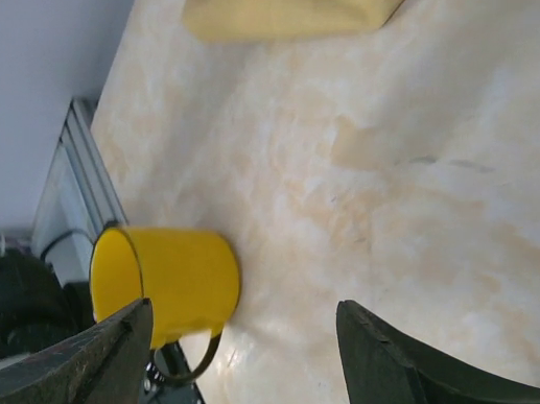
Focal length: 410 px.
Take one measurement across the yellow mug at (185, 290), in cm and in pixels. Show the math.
Actual span ≈ 11.5 cm
Opposite edges: (90, 285), (239, 293)
Apparent span = √((239 - 90)² + (293 - 285)²) = 149 px
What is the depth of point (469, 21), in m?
0.189
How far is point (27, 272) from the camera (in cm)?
35.5
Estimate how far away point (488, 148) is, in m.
0.186
